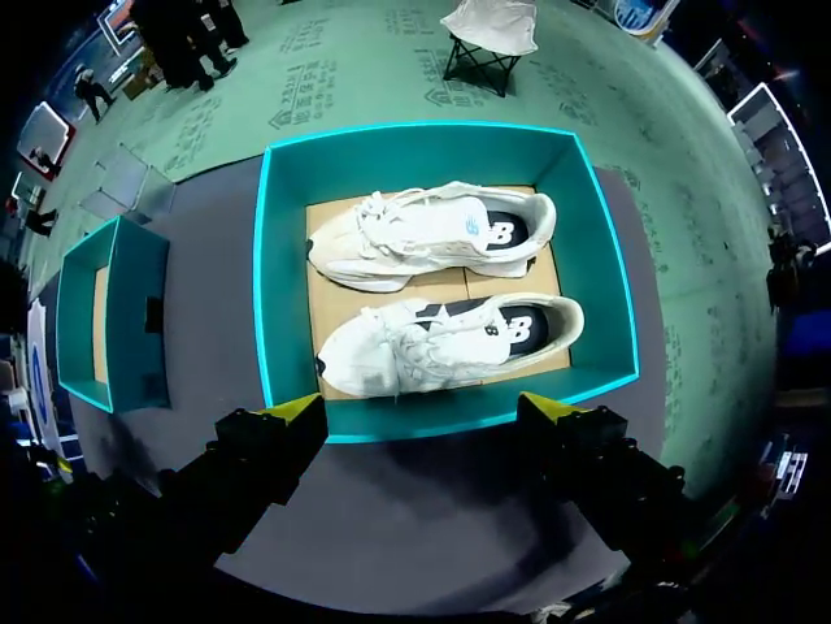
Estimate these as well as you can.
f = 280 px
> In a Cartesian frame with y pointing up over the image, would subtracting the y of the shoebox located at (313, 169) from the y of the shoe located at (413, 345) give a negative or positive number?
Negative
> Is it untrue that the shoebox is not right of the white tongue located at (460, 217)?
No
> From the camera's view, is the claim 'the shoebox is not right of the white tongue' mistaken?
No
